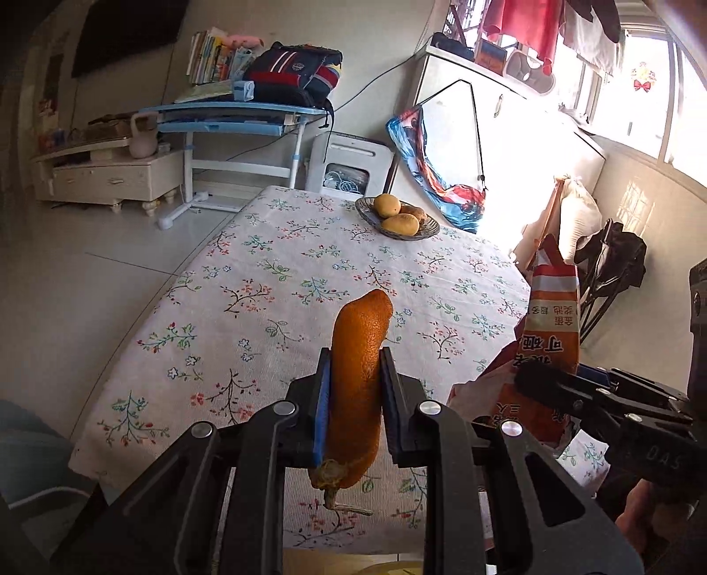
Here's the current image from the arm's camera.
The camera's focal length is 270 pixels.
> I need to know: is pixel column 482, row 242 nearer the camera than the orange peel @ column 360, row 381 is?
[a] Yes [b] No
b
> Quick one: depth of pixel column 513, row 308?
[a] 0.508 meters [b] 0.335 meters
b
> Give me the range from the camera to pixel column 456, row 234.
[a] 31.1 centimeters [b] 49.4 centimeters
b
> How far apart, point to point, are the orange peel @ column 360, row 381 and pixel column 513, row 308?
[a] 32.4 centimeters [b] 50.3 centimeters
a
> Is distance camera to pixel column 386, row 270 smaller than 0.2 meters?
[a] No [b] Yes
a
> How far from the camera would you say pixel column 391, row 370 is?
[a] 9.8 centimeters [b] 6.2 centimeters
a
